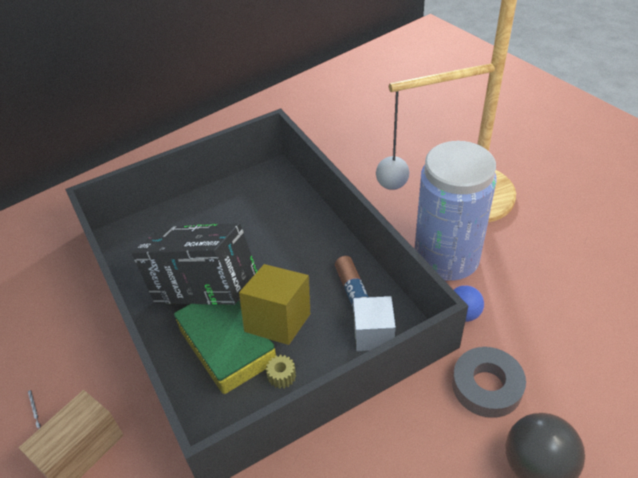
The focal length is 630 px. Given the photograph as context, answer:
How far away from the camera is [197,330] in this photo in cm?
66.3

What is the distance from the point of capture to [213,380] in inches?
25.89

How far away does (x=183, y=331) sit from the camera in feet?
2.23

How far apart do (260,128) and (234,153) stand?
49mm

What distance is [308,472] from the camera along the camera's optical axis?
1.930 feet

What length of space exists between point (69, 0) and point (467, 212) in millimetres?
556

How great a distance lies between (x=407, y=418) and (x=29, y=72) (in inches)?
24.85

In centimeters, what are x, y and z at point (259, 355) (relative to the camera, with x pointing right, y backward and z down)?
(-6.1, -63.9, 11.9)

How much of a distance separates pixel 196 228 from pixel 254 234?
0.399 feet

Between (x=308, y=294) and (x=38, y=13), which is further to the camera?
(x=38, y=13)

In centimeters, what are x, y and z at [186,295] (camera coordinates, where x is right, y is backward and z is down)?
(-14.4, -68.0, 6.1)

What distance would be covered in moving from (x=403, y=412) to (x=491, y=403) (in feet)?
0.28

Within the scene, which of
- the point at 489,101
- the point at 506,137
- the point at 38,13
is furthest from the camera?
the point at 506,137

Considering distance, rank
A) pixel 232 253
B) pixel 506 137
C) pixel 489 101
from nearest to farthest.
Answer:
1. pixel 232 253
2. pixel 489 101
3. pixel 506 137

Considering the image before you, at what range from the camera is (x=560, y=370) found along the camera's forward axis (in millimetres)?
648

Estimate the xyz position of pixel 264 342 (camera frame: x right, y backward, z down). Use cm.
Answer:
(-5.7, -64.9, 10.7)

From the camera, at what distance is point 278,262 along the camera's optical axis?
0.77 meters

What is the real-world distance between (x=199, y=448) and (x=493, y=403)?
28.0cm

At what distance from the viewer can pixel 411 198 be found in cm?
83.4

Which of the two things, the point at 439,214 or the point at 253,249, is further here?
the point at 253,249

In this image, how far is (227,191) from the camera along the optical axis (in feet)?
2.81

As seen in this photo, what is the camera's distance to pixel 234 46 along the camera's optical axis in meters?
0.98
